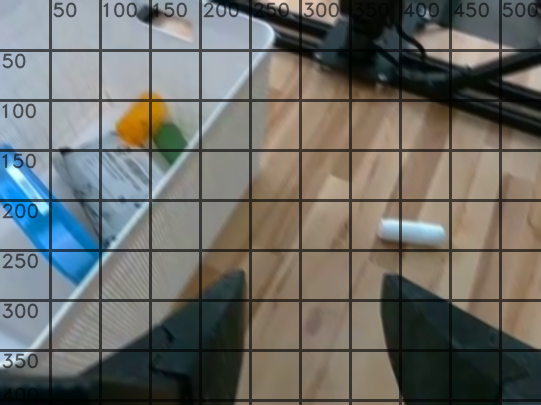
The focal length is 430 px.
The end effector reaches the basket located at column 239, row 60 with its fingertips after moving 2.2 in to the left, 2.4 in up and 15.4 in forward.
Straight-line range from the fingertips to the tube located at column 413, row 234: 17.7 in.
